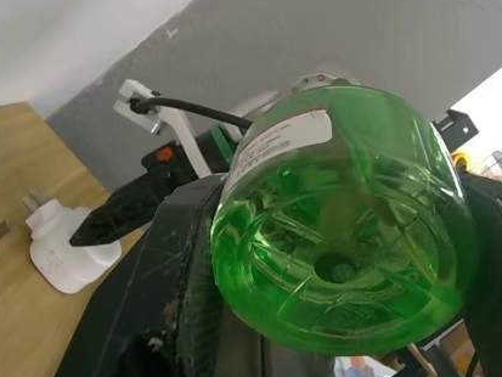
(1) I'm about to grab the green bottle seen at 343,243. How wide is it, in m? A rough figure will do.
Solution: 0.04
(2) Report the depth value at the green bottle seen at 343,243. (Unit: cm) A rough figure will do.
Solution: 7
